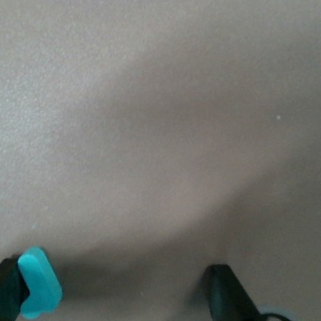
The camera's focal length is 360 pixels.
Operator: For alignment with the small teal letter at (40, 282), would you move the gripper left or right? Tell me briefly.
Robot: Left.
